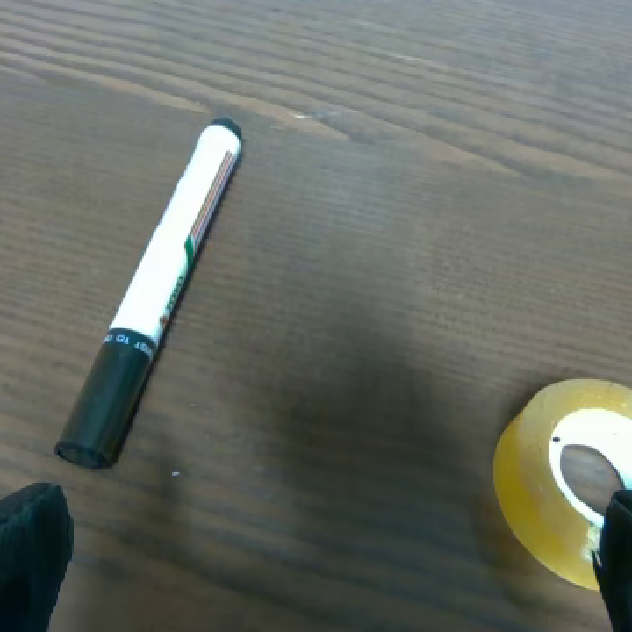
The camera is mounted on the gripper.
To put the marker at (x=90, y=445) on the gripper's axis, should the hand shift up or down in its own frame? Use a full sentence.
In the gripper frame, pointing straight at the marker at (x=90, y=445) requires the gripper to move down.

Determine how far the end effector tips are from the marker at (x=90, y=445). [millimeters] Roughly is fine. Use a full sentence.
Right now, the marker is 87 millimetres from the gripper tips.

